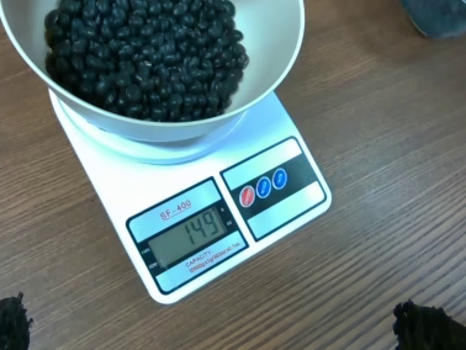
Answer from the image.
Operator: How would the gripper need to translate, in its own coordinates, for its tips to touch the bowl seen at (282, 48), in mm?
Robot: I'd say 36 mm right, 38 mm up and 180 mm forward.
